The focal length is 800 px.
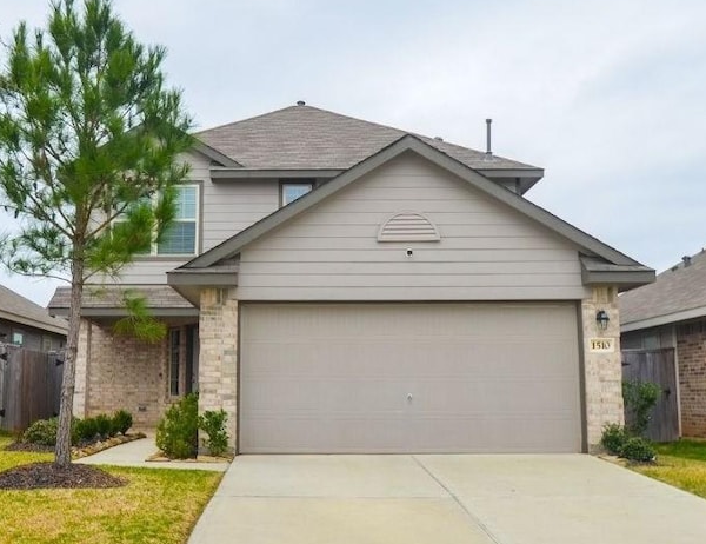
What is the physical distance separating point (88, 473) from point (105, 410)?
7623 millimetres

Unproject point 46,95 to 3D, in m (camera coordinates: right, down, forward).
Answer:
(-3.53, -2.03, 9.21)

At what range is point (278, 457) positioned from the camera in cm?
1186

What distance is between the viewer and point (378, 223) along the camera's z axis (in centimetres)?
1252

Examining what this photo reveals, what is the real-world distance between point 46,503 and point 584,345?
26.5 ft

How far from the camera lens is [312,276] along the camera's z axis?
40.6ft

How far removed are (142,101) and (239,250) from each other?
301cm

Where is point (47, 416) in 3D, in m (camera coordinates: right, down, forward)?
(-6.51, 3.07, 17.00)

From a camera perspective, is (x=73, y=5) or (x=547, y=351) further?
(x=547, y=351)

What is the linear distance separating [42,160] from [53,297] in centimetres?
722

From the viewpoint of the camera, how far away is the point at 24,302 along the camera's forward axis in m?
25.3

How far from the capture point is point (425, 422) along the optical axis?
12.4 metres

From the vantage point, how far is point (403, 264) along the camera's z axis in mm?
12485

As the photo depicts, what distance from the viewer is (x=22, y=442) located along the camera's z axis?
42.8ft

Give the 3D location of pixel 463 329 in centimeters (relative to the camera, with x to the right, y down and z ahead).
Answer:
(173, 90, 1258)

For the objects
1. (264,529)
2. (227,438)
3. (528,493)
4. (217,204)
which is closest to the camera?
(264,529)

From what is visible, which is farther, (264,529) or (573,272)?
(573,272)

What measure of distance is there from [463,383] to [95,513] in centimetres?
655

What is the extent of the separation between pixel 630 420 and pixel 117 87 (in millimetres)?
9944

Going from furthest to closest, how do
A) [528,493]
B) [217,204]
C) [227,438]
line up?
[217,204] > [227,438] > [528,493]

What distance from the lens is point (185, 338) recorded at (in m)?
17.0

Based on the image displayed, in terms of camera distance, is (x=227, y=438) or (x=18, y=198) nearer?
(x=18, y=198)

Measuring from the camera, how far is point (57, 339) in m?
27.5
